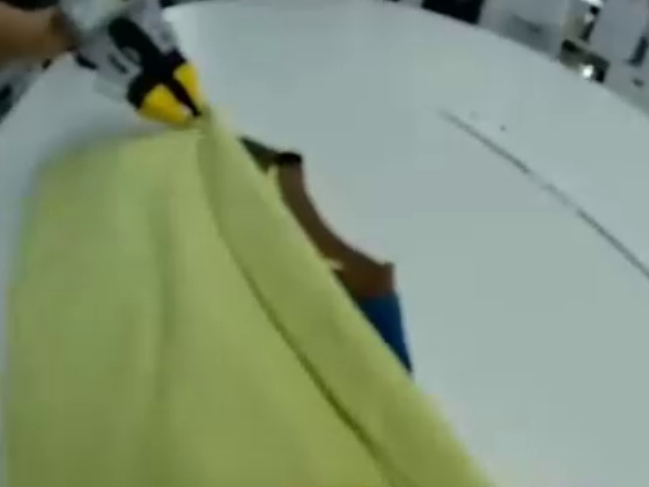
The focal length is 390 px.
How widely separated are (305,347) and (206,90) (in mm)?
361

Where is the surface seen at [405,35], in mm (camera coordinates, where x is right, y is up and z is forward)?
(131, 429, 690)

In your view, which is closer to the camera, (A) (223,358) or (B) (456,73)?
(A) (223,358)

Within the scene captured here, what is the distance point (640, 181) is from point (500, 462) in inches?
14.72

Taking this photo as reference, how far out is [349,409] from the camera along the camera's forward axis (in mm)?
131

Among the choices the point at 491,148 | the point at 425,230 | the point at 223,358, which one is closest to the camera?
the point at 223,358

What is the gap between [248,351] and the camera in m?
0.15

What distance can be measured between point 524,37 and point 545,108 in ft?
8.02

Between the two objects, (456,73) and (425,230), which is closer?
(425,230)

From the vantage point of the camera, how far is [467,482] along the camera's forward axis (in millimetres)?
98

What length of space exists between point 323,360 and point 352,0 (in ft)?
4.62

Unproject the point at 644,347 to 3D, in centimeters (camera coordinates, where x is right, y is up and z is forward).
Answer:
(17.6, -5.2, 15.4)

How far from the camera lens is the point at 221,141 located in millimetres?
268

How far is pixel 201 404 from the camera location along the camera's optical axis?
132 millimetres

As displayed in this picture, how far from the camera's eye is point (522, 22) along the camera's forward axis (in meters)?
2.14

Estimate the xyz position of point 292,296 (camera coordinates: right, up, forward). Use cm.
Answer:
(-1.4, -2.2, 16.6)

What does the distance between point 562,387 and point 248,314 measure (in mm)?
146

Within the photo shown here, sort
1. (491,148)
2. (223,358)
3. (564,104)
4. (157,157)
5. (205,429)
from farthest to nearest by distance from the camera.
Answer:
(564,104) > (491,148) > (157,157) > (223,358) > (205,429)

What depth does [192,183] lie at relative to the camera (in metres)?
0.24

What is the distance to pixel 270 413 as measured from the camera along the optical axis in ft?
0.43

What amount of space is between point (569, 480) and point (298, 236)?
0.16m

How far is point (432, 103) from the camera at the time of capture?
38.6 cm

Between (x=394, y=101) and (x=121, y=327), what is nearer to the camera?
(x=121, y=327)
